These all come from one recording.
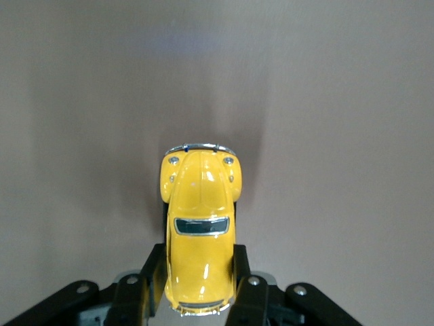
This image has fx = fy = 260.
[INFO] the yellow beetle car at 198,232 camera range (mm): 141
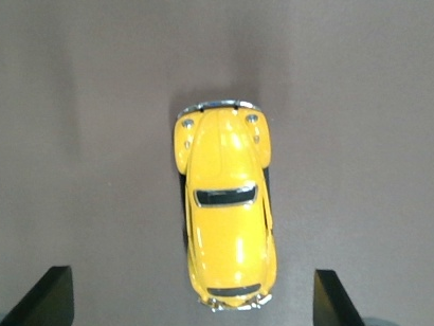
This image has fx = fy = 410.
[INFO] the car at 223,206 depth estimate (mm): 193
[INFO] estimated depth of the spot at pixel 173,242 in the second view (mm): 235
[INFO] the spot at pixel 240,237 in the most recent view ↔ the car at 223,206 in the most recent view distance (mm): 17
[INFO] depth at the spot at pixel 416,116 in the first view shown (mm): 174
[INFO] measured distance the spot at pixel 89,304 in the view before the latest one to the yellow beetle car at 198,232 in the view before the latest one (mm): 58
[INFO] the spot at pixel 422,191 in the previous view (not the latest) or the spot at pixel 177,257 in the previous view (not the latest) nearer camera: spot at pixel 177,257 in the previous view (not the latest)
